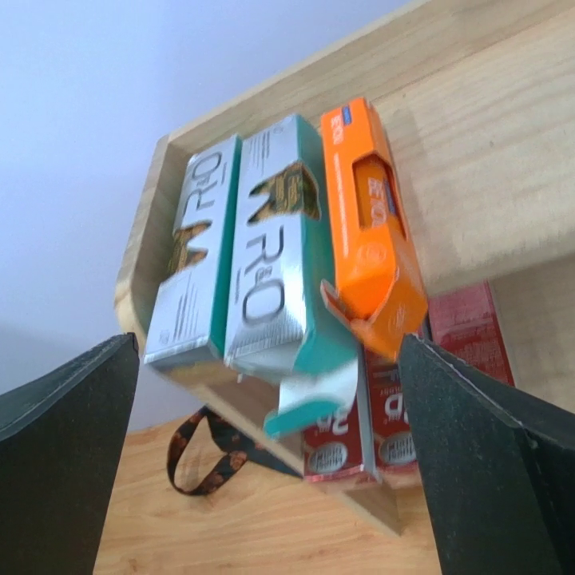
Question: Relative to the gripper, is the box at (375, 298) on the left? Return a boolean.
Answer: false

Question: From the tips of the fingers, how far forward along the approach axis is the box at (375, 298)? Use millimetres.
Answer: I'd say 68 millimetres.

